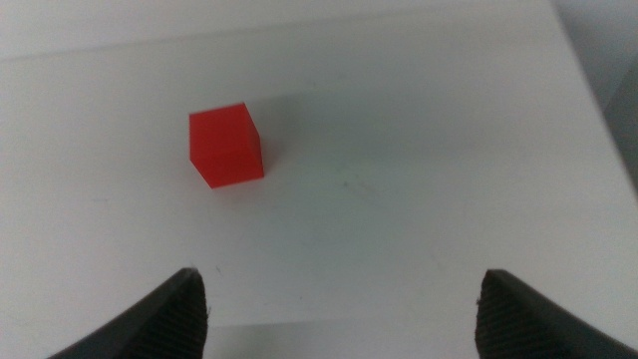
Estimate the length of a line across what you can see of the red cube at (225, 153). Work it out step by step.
Real size ≈ 6.9 cm
Endpoints: (216, 109), (233, 185)
Apparent size = √((233 − 216)² + (185 − 109)²) = 78 px
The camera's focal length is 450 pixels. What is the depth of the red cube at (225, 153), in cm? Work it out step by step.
Depth = focal length × real size ÷ apparent size = 450 × 6.9 ÷ 78 = 39.8 cm
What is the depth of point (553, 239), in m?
0.349
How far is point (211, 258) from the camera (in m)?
0.378
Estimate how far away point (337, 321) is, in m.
0.341
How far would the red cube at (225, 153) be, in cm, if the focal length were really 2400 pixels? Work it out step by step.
Depth = focal length × real size ÷ apparent size = 2400 × 6.9 ÷ 78 = 212.3 cm
